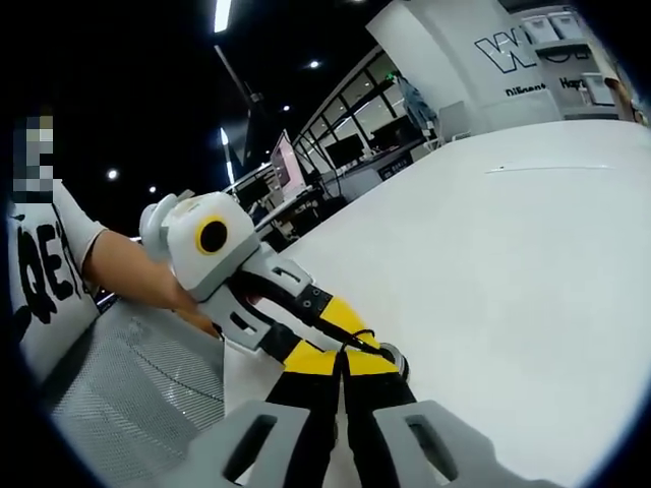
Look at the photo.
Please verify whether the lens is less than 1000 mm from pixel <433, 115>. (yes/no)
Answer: no
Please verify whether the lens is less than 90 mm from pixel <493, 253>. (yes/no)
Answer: no
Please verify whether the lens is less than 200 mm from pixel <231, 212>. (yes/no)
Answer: yes
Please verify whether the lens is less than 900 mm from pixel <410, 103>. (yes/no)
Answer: no
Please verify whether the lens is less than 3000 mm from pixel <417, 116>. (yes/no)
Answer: yes
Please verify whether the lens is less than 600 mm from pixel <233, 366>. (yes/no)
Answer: yes
